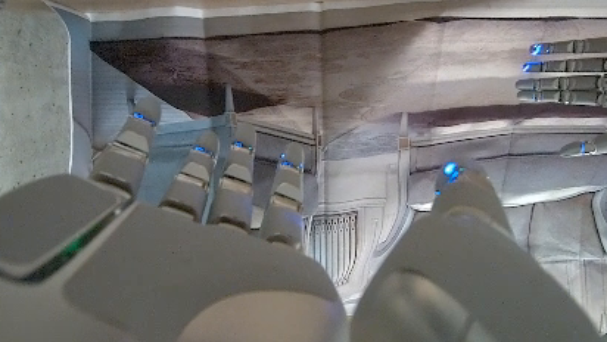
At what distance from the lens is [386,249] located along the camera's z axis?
30.25 inches

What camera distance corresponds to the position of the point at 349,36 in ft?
2.12

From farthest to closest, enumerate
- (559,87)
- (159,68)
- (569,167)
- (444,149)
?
(569,167) → (444,149) → (159,68) → (559,87)

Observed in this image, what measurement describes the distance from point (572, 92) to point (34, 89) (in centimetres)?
99.5

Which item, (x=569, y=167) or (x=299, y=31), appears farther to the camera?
(x=569, y=167)

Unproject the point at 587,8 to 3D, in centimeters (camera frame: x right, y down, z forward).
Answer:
(54.1, -29.1, 65.1)

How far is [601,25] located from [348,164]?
0.53 m

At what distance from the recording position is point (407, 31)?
0.64 m

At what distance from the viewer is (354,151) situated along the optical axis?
26.22 inches

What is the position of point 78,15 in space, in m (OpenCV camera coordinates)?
(-0.441, -0.282, 0.588)

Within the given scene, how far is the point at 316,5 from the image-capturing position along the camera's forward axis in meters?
0.66

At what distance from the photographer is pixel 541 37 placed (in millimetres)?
685

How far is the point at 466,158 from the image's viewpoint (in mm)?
767

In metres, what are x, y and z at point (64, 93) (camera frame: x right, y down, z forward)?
(-0.597, -0.178, 0.755)

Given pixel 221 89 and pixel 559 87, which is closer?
pixel 559 87

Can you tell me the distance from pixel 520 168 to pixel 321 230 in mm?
522

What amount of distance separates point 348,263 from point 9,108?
0.75 m

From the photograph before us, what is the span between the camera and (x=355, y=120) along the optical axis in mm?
650

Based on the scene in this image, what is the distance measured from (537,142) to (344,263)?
54.0 cm

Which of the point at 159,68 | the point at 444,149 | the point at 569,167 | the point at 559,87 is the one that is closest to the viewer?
the point at 559,87

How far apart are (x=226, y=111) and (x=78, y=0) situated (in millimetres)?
319

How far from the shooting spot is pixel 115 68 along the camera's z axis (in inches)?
25.04

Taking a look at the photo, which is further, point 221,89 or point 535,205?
point 535,205
